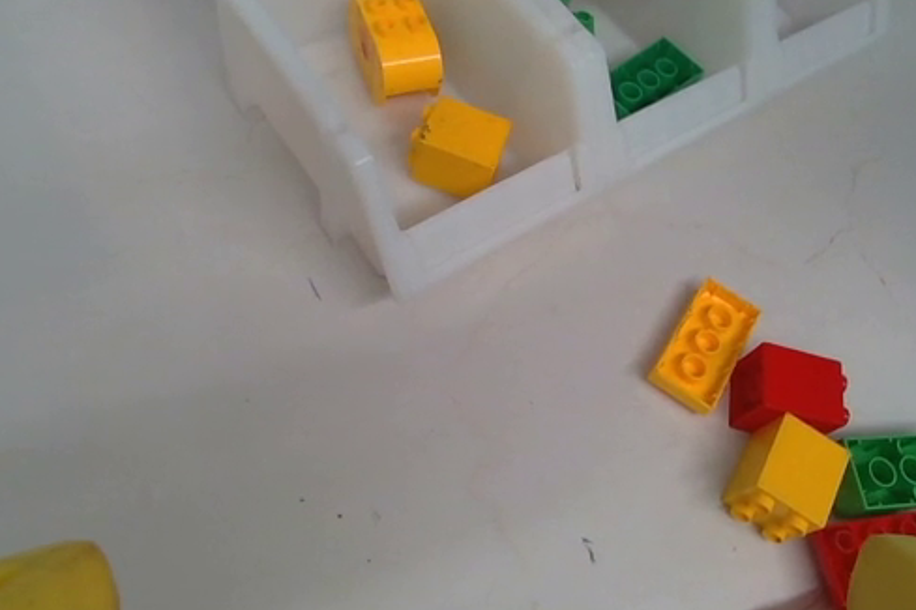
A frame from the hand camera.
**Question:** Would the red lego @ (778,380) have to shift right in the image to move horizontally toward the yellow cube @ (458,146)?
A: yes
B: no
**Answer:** B

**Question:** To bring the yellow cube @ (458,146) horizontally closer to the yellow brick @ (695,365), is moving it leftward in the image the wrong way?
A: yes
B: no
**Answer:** A

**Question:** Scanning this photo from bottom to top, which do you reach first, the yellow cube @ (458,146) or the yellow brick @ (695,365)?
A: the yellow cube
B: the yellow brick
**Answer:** B

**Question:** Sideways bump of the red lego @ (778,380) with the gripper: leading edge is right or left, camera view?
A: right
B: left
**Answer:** A

